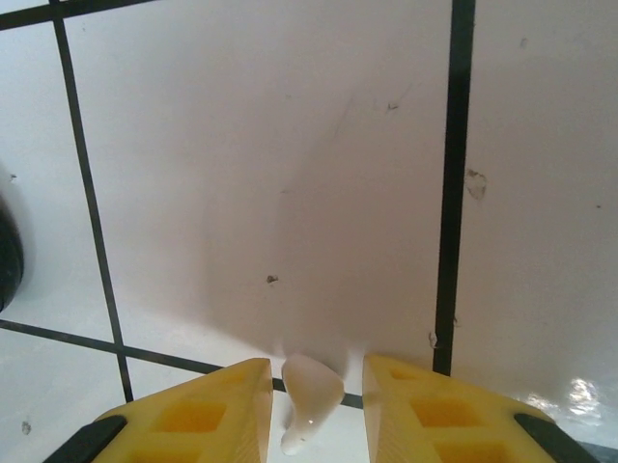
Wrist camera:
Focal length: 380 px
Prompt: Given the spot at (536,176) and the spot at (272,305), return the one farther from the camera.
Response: The spot at (272,305)

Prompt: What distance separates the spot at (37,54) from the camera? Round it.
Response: 10cm

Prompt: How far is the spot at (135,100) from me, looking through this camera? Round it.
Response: 10cm

